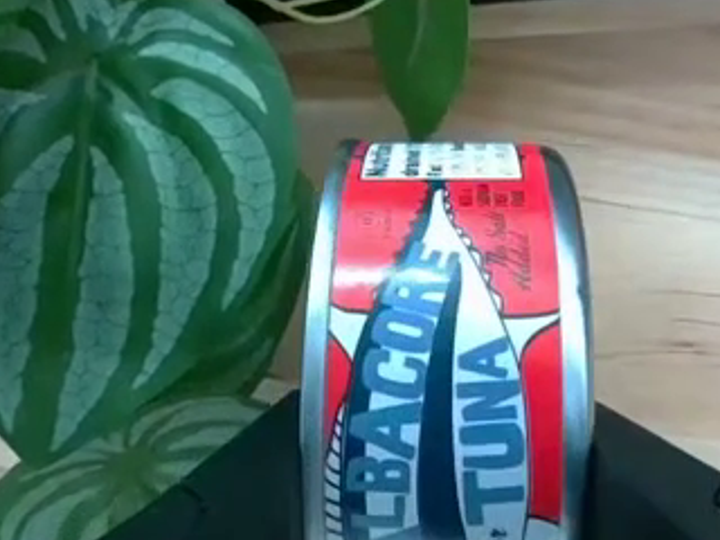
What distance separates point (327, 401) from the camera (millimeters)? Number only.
87
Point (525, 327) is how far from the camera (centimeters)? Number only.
8.6
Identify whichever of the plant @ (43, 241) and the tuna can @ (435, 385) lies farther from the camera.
plant
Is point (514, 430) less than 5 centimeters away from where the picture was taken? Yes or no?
No
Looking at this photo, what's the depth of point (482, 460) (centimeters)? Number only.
8.4
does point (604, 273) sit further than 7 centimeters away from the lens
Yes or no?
Yes
